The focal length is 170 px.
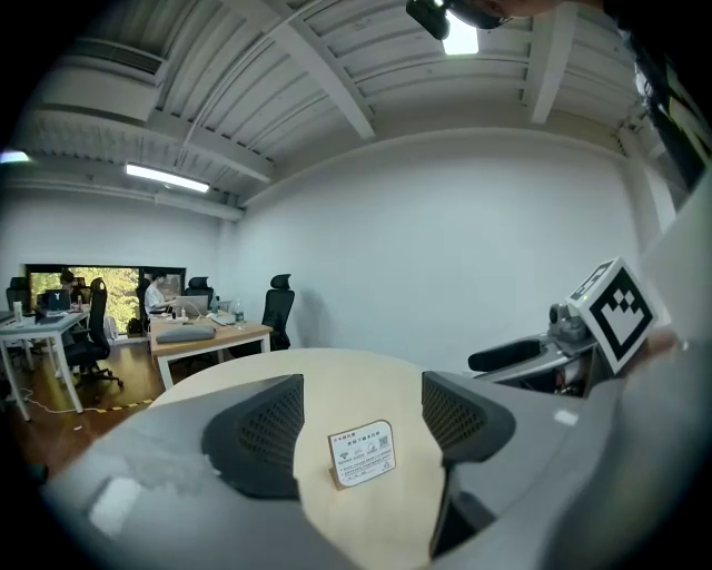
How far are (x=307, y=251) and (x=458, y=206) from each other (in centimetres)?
160.3

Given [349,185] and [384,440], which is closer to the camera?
[384,440]

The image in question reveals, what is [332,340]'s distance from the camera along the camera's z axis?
70.29 inches

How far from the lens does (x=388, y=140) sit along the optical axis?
4.217 feet

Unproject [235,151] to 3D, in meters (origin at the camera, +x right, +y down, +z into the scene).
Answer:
(-1.576, -1.721, 1.472)

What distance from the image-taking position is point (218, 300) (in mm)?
2343

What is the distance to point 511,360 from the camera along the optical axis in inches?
6.78

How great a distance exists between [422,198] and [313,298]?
151.1 cm

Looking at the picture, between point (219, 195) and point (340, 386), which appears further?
point (219, 195)

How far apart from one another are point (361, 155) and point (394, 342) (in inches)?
76.49

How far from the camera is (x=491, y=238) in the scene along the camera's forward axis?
106.8 cm

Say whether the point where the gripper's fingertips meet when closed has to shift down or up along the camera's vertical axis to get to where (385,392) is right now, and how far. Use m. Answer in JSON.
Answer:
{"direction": "down", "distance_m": 0.291}

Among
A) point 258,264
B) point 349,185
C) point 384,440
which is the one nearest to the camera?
point 384,440

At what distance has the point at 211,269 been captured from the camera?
2.783 meters

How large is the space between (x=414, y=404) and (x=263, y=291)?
8.371 feet

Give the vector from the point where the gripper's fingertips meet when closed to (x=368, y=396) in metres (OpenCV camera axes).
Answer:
(0.018, 0.290, 0.368)

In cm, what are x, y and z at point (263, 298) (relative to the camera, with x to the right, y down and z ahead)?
(-149.2, 16.3, 236.6)

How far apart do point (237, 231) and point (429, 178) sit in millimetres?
3276

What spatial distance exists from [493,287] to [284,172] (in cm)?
271.3

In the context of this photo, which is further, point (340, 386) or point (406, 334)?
point (406, 334)

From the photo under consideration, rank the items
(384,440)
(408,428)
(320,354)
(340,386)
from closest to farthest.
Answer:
1. (384,440)
2. (408,428)
3. (340,386)
4. (320,354)

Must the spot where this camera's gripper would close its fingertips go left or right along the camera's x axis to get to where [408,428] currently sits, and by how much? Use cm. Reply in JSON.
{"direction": "right", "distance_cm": 11.2}

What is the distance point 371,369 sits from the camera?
670 millimetres

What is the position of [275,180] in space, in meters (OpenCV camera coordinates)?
(-1.203, -1.521, 1.993)

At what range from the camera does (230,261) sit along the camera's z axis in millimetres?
2831

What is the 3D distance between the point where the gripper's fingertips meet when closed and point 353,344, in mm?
1649

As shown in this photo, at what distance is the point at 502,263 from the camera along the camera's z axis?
1.037 m
